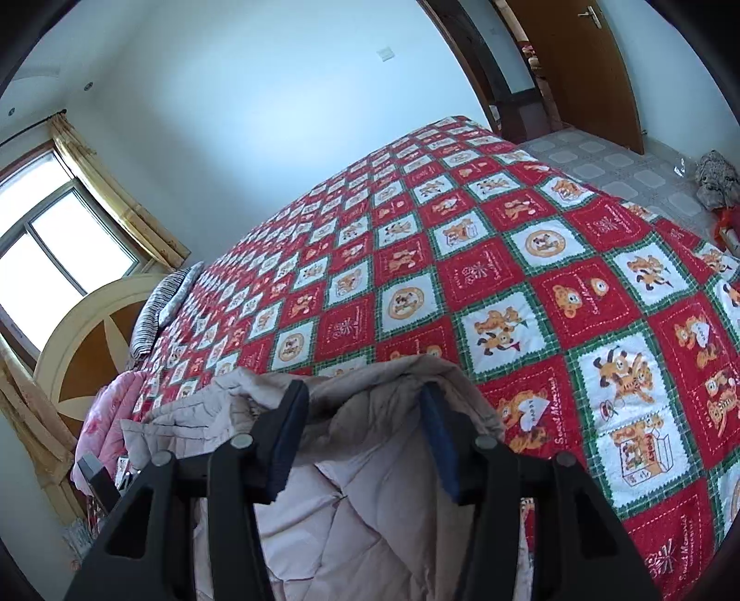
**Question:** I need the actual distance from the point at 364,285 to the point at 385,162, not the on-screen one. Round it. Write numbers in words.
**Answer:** sixty-two centimetres

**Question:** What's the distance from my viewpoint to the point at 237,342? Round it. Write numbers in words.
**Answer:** fifty-five centimetres

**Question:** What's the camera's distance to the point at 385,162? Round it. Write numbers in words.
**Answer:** eighty-four centimetres

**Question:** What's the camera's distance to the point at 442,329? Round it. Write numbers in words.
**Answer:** twenty-nine centimetres

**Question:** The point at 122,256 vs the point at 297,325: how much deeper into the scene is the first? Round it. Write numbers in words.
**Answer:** one hundred four centimetres

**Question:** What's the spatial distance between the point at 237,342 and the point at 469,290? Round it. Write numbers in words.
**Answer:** forty-six centimetres

